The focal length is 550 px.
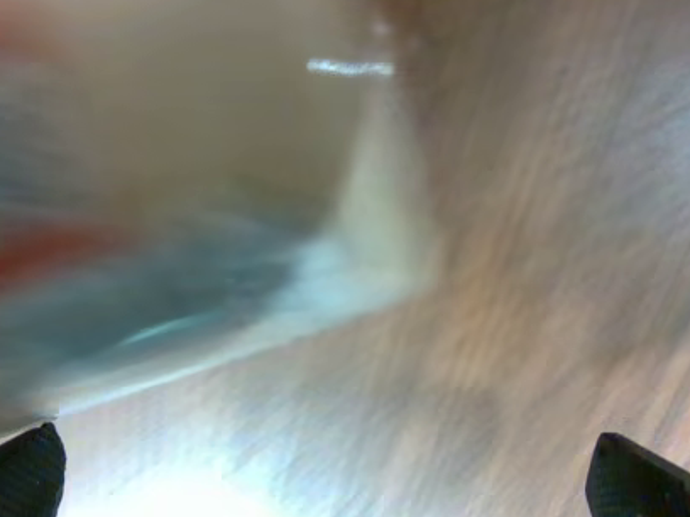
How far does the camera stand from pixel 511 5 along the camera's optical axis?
0.098m

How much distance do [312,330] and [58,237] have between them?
2.13 inches

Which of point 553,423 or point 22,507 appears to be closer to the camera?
point 22,507

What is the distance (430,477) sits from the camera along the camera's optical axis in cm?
11.9

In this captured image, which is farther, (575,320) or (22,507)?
(575,320)

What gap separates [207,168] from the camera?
0.104m

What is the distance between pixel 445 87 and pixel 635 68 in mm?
34

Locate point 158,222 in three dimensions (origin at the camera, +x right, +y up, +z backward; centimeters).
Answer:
(-3.7, 0.7, -10.7)

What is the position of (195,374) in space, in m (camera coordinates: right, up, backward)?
(-0.031, -0.024, -0.114)

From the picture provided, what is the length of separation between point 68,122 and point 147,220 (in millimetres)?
24

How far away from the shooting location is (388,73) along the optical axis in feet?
0.328

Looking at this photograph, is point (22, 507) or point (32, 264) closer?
point (22, 507)

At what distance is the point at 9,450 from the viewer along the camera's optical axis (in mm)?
80

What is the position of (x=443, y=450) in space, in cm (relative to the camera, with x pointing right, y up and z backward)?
(2.1, -4.1, -11.7)

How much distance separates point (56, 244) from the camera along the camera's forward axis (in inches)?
4.24

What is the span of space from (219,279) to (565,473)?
0.084 meters

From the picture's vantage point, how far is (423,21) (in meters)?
0.098

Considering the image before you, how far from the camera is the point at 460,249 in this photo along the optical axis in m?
0.108

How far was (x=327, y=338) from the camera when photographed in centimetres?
11.2

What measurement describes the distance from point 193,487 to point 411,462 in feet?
0.159

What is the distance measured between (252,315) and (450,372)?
0.138ft
